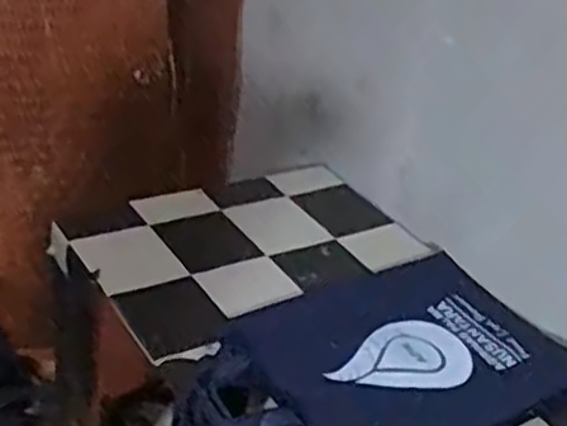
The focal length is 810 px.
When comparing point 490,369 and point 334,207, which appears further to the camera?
point 334,207

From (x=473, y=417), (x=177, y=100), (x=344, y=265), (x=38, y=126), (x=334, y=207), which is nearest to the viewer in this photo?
(x=473, y=417)

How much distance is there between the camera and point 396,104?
56.96 inches

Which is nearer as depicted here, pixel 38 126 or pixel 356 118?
pixel 356 118

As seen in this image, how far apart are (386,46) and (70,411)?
864 millimetres

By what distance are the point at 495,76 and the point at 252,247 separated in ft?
1.58

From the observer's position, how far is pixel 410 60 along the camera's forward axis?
1.41 m

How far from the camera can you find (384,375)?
1.00 metres

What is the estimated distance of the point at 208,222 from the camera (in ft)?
4.19

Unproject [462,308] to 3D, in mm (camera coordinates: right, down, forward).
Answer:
(259, 138, 1166)

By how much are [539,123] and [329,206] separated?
0.37 m

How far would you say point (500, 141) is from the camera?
135.8 centimetres

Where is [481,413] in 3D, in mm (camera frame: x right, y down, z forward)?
(242, 245, 974)

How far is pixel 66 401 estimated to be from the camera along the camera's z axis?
144.5 centimetres

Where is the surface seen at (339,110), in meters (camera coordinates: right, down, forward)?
(0.104, -0.188, 1.521)

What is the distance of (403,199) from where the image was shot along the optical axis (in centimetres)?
146.5

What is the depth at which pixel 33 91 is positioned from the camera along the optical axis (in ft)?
5.52

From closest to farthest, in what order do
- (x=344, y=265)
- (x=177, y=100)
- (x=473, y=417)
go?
(x=473, y=417) < (x=344, y=265) < (x=177, y=100)

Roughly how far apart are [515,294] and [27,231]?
113.6 centimetres

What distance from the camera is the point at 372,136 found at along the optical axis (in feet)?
4.88

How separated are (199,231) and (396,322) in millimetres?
351

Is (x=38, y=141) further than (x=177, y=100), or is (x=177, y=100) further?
(x=177, y=100)

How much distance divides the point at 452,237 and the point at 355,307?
354mm
